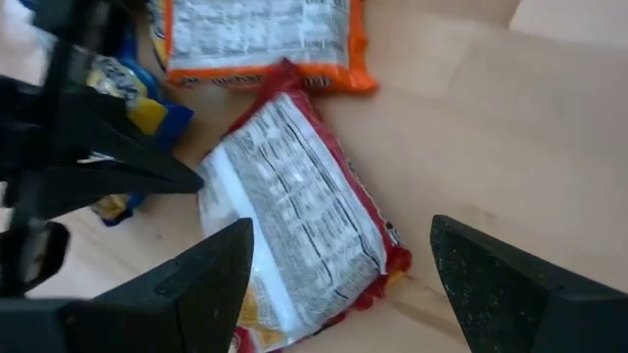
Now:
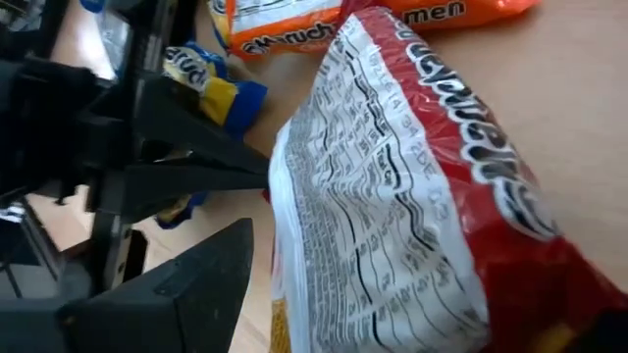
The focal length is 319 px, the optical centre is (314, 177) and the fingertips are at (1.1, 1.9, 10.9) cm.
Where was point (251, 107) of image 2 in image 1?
[179, 125]
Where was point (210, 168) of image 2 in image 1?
[138, 175]
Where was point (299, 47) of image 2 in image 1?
[221, 85]
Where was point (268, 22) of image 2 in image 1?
[199, 67]
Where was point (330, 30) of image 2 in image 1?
[244, 81]
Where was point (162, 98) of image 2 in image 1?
[88, 112]
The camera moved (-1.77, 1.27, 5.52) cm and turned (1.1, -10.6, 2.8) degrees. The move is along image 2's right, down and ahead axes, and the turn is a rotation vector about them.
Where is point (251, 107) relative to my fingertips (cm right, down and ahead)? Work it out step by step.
In image 1: (179, 125)
Lens distortion: small
With the camera's turn undone = (179, 125) rotated by (-1.1, 10.6, -2.8) degrees = (242, 139)
Shift in y = 139 - 107 = 32 px
Pixels from centre = 139 - 177 = -38 px
Depth = (focal length * move down - pixels from centre * move ahead) / shift = (319 * 1.27 - (-38) * 5.52) / 32 = (405.13 - (-209.76)) / 32 = 614.89 / 32 = 19.2 cm
Right of the camera = (x - centre x) * depth / focal length = (251 - 314) * 19.2 / 319 = -3.8 cm
Down from the camera = (y - centre y) * depth / focal length = (107 - 177) * 19.2 / 319 = -4.2 cm
From the fingertips = (right, down, depth) - fingertips = (-3.8, -4.2, 19.2) - (1.1, 1.9, 10.9) = (-4.9, -6.1, 8.3) cm
Between the fingers? no
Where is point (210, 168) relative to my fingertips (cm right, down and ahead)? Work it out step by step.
In image 1: (138, 175)
Lens distortion: small
With the camera's turn undone = (138, 175) rotated by (-1.1, 10.6, -2.8) degrees = (209, 188)
Shift in y = 188 - 168 = 20 px
Pixels from centre = 188 - 177 = 11 px
Depth = (focal length * move down - pixels from centre * move ahead) / shift = (319 * 1.27 - 11 * 5.52) / 20 = (405.13 - 60.72) / 20 = 344.41 / 20 = 17.2 cm
Right of the camera = (x - centre x) * depth / focal length = (210 - 314) * 17.2 / 319 = -5.6 cm
Down from the camera = (y - centre y) * depth / focal length = (168 - 177) * 17.2 / 319 = -0.5 cm
From the fingertips = (right, down, depth) - fingertips = (-5.6, -0.5, 17.2) - (1.1, 1.9, 10.9) = (-6.7, -2.4, 6.3) cm
Between the fingers? no
